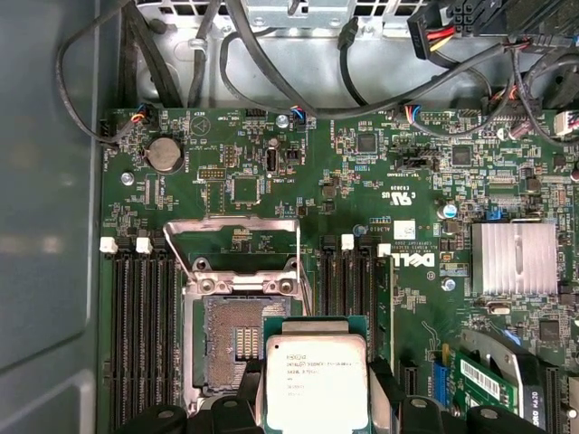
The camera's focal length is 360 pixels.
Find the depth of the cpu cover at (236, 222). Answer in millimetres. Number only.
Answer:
214
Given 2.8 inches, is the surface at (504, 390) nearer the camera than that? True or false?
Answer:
false
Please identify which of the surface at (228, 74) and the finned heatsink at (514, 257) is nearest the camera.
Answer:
finned heatsink at (514, 257)
